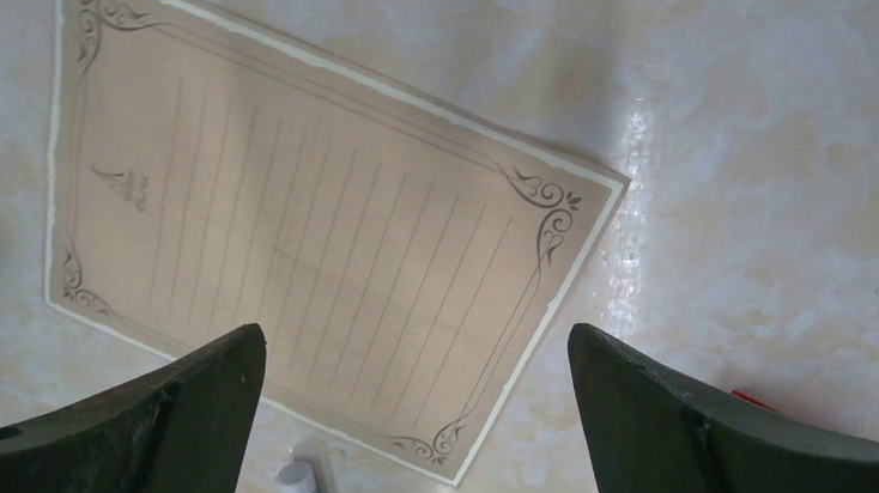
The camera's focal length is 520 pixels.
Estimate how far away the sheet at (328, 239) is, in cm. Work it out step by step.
Real size: about 25.4 cm
Edge pixels: (54, 120), (541, 332)
Size in pixels = sqrt((541 - 54)^2 + (332 - 120)^2) = 531 px
Depth = focal length * real size / size in pixels = 520 * 25.4 / 531 = 24.9 cm
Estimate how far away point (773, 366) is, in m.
0.223
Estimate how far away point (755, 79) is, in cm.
18.5
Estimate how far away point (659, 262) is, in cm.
21.6
